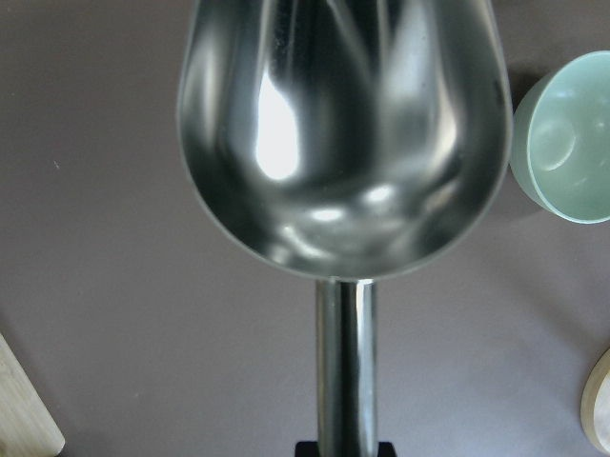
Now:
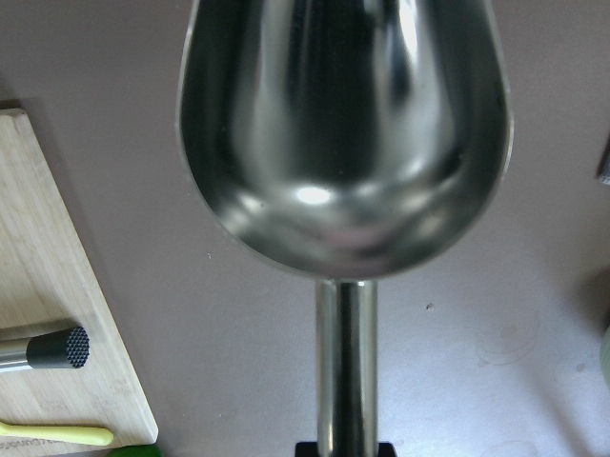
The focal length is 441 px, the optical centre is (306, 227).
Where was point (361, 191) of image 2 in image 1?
moved
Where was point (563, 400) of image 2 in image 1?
[520, 262]
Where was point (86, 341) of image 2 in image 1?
out of view
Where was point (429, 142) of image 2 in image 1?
moved
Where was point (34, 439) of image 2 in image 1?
out of view
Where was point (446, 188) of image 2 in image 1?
moved
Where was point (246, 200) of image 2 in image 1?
moved
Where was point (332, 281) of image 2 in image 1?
moved
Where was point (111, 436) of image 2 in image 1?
out of view
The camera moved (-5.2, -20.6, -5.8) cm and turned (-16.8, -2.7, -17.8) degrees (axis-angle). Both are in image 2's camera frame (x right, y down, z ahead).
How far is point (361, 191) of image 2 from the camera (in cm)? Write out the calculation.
In image 1: it moved, so can't triangulate
Depth by eye ~ 13.5 cm
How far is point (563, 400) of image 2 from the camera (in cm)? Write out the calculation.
In image 1: (520, 262)
Lens distortion: small
Corrected for the turn = (520, 262) rotated by (16.8, 2.7, 17.8) degrees = (544, 202)
Disparity in y = 202 - 400 = -198 px
Pixels from centre = 202 - 227 = -25 px
Depth = (focal length * move down - pixels from centre * move ahead) / disparity = (441 * (-20.6) - (-25) * (-5.8)) / (-198) = (-9084.6 - 145) / (-198) = -9229.6 / (-198) = 46.6 cm
